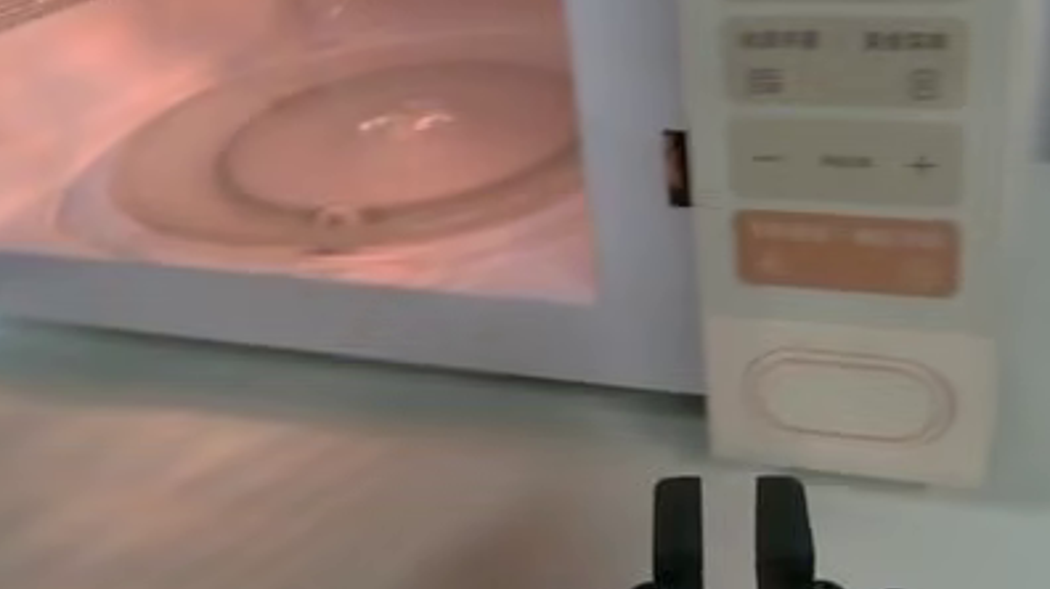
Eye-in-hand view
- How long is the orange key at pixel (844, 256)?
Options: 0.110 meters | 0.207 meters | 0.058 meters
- 0.058 meters
